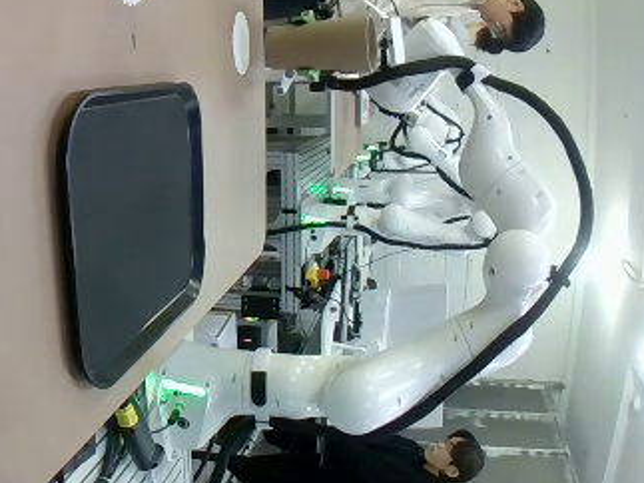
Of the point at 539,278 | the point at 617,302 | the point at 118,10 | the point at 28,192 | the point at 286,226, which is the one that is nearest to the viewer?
the point at 28,192

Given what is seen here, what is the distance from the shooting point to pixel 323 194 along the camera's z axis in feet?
9.886

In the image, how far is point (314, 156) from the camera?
296.3cm

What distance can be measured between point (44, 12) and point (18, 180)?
13.4 centimetres

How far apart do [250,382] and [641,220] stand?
3.514 metres

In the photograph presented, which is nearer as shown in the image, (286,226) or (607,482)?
(286,226)

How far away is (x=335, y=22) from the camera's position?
41.46 inches

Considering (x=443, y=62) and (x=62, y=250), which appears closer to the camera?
(x=62, y=250)

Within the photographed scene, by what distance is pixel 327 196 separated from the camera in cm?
302.9

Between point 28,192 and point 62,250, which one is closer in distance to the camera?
point 28,192

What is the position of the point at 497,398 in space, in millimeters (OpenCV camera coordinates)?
(1487, 1278, 5798)

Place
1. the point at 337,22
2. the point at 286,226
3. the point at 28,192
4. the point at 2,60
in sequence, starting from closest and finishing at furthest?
the point at 2,60 < the point at 28,192 < the point at 337,22 < the point at 286,226

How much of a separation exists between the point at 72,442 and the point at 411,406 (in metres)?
0.638

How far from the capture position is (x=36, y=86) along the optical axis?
49.9 centimetres

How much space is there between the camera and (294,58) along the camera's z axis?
1.079 meters

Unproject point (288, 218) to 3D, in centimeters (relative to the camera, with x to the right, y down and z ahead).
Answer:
(-13.0, -9.0, 279.6)

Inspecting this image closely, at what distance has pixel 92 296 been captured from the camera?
60.7 centimetres

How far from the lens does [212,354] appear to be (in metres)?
1.181

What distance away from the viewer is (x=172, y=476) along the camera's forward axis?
4.176 feet

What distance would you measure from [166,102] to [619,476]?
13.388ft

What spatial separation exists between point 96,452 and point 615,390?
156.66 inches

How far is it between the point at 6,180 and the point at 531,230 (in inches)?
36.65

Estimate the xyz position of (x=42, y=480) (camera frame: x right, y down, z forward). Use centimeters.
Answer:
(-22.2, 19.2, 52.5)
